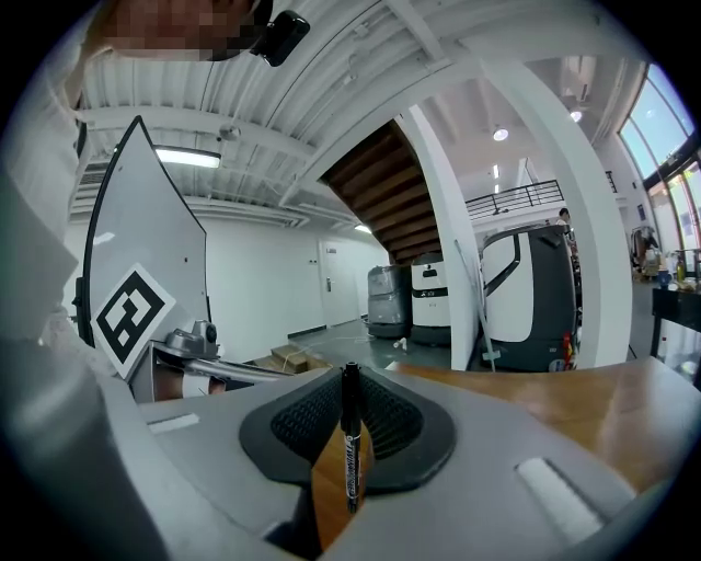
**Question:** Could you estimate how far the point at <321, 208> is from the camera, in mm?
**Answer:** 2628 millimeters

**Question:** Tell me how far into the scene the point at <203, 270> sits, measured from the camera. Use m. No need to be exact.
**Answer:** 1.07 meters

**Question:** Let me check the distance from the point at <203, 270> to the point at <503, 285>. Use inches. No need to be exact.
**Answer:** 89 inches

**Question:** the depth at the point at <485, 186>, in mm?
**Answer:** 4605 millimeters

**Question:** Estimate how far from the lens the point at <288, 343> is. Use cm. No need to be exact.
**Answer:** 276 centimeters

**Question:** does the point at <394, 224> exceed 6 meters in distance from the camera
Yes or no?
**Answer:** no

